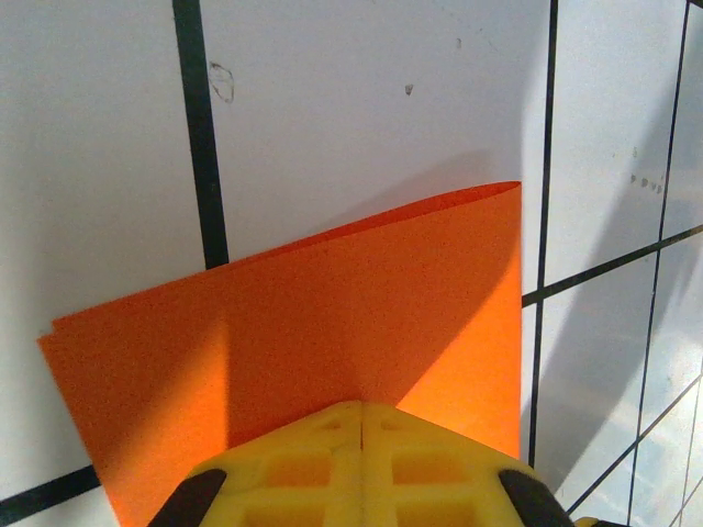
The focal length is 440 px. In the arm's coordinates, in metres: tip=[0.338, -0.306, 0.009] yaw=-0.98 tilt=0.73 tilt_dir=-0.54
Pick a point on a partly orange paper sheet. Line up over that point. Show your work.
Partly orange paper sheet: pixel (391, 307)
Going straight down, the gripper lands at: (354, 423)
Offset right in the image ≈ 0.007 m
Offset up in the image ≈ 0.025 m
Image right, in the arm's axes = (cos(yaw), sin(yaw)) = (cos(-0.98), sin(-0.98)) = (0.557, -0.830)
Image up, in the arm's axes = (-sin(yaw), cos(yaw)) = (0.830, 0.557)
Move = offset right · image right + offset up · image up = 0.007 · (0.557, -0.830) + 0.025 · (0.830, 0.557) = (0.025, 0.008) m
Target = tip + move = (0.338, -0.306) + (0.025, 0.008) = (0.363, -0.298) m
Length of the move = √(0.025² + 0.008²) = 0.026 m
Already lined up (within 0.02 m)? 0.026 ≥ 0.02, so no
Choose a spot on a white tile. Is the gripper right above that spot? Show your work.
White tile: pixel (616, 46)
Going straight down, the gripper lands at: (354, 423)
Offset right in the image ≈ 0.106 m
Offset up in the image ≈ 0.096 m
Image right, in the arm's axes = (cos(yaw), sin(yaw)) = (cos(-0.98), sin(-0.98)) = (0.557, -0.830)
Image up, in the arm's axes = (-sin(yaw), cos(yaw)) = (0.830, 0.557)
Move = offset right · image right + offset up · image up = 0.106 · (0.557, -0.830) + 0.096 · (0.830, 0.557) = (0.139, -0.035) m
Target = tip + move = (0.338, -0.306) + (0.139, -0.035) = (0.477, -0.341) m
Length of the move = √(0.139² + (-0.035)²) = 0.143 m
Lined up (within 0.02 m)? 0.143 ≥ 0.02, so no
